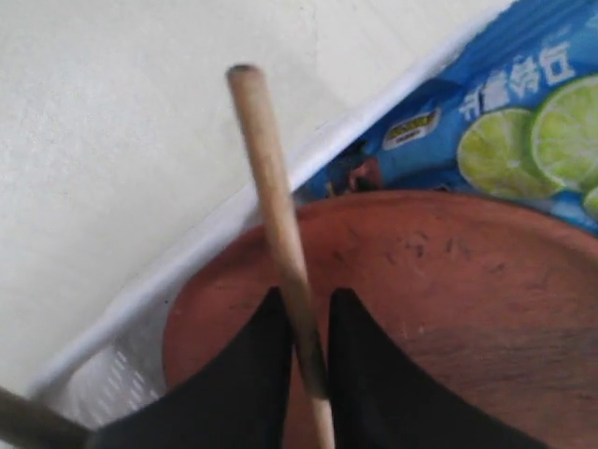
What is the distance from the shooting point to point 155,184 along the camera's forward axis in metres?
0.169

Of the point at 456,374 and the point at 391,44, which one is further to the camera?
the point at 391,44

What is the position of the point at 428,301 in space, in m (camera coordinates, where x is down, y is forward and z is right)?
(0.025, 0.124, 0.035)

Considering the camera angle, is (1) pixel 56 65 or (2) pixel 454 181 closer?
(2) pixel 454 181

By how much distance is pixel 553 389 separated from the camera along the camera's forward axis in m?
0.129

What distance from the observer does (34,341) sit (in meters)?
0.156

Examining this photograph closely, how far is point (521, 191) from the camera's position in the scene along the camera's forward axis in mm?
106

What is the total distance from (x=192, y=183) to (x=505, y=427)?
5.40 inches

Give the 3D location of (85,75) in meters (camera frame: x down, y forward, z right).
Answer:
(-0.046, 0.160, -0.073)

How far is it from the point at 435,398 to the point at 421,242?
5.3cm

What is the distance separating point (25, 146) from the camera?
0.154 meters

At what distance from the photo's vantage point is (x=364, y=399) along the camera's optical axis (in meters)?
0.069

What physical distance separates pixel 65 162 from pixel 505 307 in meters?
0.145

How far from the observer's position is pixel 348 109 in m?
0.199

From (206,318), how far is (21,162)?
0.082m

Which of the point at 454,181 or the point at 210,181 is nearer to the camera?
the point at 454,181

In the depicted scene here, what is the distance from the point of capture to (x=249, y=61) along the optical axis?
0.596 ft
